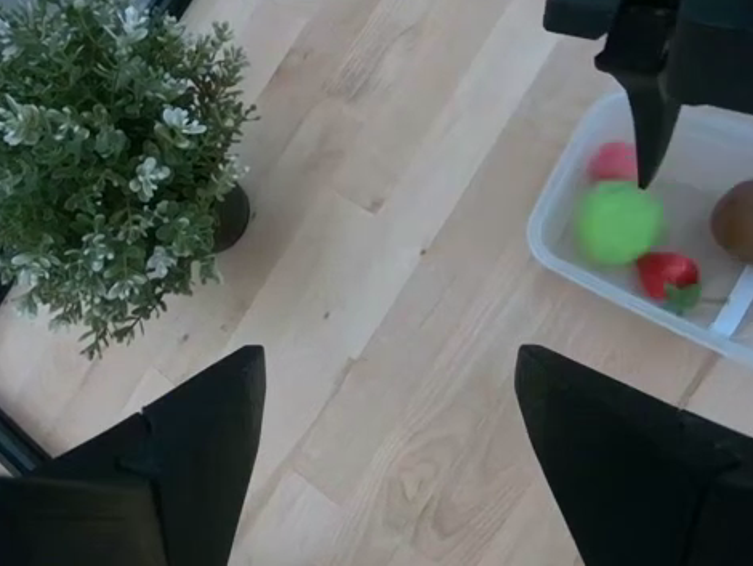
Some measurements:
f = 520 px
If only the left half of the picture were kept, would the green ball be cropped out?
yes
Would turning the camera to the left make the green ball drift toward the edge of the frame?
yes
